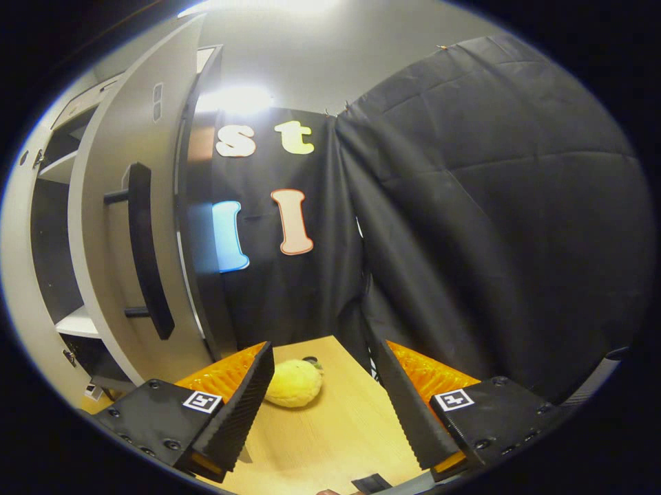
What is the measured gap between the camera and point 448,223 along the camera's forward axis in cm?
62.6

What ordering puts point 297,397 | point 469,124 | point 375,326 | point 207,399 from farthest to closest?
point 375,326 → point 469,124 → point 297,397 → point 207,399

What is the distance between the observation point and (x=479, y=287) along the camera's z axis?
53.5 centimetres

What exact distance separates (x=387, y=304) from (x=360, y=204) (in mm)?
534

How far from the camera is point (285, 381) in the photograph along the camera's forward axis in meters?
0.43

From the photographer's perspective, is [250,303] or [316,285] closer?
[250,303]

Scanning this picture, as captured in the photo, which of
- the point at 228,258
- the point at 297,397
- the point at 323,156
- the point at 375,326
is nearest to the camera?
the point at 297,397

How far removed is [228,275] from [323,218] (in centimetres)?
52.5

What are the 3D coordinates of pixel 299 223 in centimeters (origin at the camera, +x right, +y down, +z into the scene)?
(-13.0, -11.8, 91.6)

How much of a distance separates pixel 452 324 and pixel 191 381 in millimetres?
749

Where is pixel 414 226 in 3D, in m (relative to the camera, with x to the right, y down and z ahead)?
(0.313, -0.089, 0.767)

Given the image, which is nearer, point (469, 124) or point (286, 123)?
point (469, 124)

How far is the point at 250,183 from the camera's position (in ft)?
2.70

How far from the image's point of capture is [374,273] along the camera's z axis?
3.238 feet

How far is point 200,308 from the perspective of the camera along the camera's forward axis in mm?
298

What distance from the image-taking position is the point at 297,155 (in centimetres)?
99.0

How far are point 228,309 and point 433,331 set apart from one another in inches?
29.28

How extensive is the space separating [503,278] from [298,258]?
2.493ft

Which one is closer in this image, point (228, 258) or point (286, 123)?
point (228, 258)

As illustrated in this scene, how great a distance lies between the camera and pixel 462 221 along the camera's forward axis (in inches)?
22.80

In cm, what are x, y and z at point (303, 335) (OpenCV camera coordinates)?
(-11.9, 45.5, 91.4)

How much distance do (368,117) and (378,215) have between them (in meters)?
0.58

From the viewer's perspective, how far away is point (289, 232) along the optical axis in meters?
0.88
